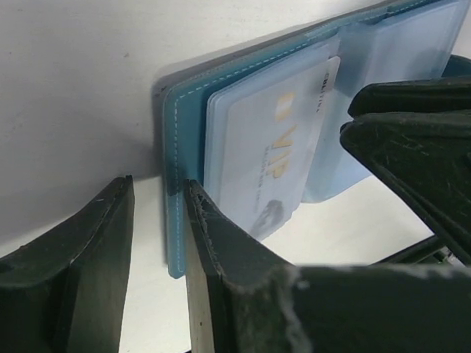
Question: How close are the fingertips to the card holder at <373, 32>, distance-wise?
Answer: About 3.8 in straight-line.

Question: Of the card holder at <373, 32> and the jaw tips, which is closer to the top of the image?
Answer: The card holder at <373, 32> is nearer the top of the image than the jaw tips.

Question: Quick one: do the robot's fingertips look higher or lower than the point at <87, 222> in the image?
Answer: In the image, the robot's fingertips appear higher than the point at <87, 222>.

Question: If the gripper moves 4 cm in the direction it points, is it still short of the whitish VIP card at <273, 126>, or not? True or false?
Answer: false

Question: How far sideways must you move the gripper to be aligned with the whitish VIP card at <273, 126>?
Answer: Looks like 1.6 in to the right.

